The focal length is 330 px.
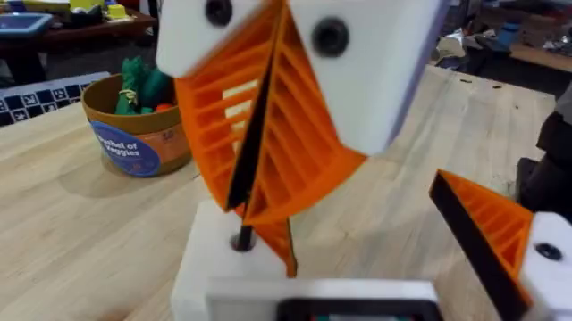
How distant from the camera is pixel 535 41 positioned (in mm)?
1561

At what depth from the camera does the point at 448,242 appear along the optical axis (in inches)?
14.93

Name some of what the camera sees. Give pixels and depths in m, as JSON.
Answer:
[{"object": "small dark screw", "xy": [241, 238], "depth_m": 0.156}, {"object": "holder", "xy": [210, 262], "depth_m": 0.103}]

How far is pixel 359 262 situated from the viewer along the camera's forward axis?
347mm

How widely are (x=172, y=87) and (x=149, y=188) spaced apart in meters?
0.158

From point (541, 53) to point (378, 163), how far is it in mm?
1533

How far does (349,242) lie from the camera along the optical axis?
0.368 metres

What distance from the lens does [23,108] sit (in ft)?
4.205

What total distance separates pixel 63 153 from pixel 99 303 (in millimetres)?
266

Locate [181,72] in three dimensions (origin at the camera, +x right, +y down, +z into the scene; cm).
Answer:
(-4.2, -3.8, 13.5)

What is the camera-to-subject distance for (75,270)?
0.315m

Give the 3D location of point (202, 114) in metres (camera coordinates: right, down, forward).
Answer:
(-0.035, -0.022, 0.142)

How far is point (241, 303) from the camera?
9.8cm

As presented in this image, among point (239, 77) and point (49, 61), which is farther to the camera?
point (49, 61)

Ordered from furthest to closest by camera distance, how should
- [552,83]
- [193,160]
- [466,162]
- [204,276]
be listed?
[552,83]
[466,162]
[193,160]
[204,276]

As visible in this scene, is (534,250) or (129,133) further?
(129,133)

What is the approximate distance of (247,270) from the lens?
0.351 ft

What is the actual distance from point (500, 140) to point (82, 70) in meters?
3.288
